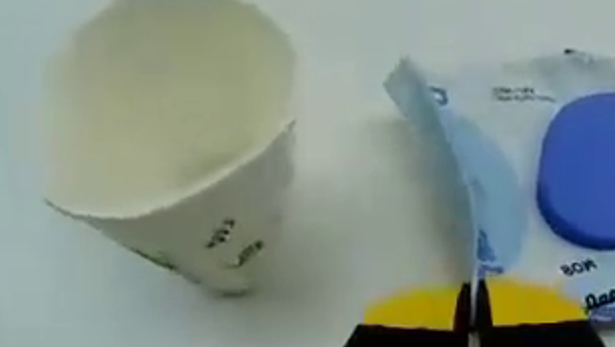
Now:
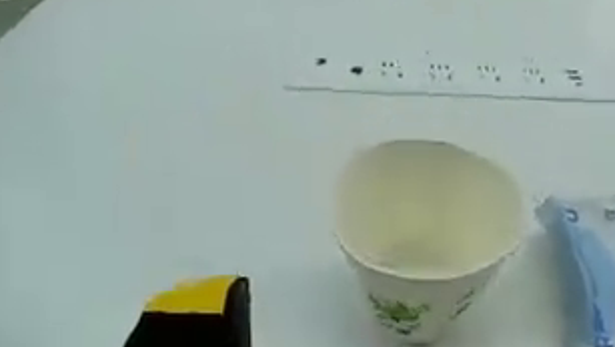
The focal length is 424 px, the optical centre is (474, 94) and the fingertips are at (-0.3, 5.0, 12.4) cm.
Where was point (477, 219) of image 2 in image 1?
[247, 103]
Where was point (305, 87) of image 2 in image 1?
out of view
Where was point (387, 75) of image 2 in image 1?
out of view
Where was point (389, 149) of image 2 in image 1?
[118, 15]
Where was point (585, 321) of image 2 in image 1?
[469, 247]
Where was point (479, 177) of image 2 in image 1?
[240, 35]
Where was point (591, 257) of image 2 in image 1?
[472, 153]
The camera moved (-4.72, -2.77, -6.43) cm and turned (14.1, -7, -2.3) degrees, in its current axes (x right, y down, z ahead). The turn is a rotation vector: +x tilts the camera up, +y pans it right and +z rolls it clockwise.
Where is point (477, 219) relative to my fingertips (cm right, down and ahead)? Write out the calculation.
Match in image 1: (247, 103)
Lens distortion: significant, but it mostly cancels in the depth
Without the rotation = (247, 103) rotated by (-14.1, 7, 2.3) degrees = (302, 199)
Disparity in x = 302 - 477 = -175 px
Pixels from centre = 302 - 474 = -172 px
Depth = (focal length * move right - pixels from centre * move ahead) / disparity = (424 * (-4.72) - (-172) * (-6.43)) / (-175) = (-2001.28 - 1105.96) / (-175) = -3107.24 / (-175) = 17.8 cm
Right of the camera ≈ 0.1 cm
Down from the camera ≈ 5.4 cm
Offset = (right, down, depth) - fingertips = (0.1, 5.4, 17.8) - (-0.3, 5.0, 12.4) = (0.4, 0.4, 5.4) cm
If I closed now, would that point be between the fingertips? no
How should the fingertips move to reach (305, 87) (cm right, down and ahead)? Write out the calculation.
Match in image 1: out of view, so can't triangulate
Depth by eye ≈ 31.3 cm
Right of the camera ≈ -13.2 cm
Down from the camera ≈ -0.5 cm
Offset = (right, down, depth) - fingertips = (-13.2, -0.5, 31.3) - (-0.3, 5.0, 12.4) = (-12.9, -5.5, 18.9) cm
If I closed now, would that point be between the fingertips? no
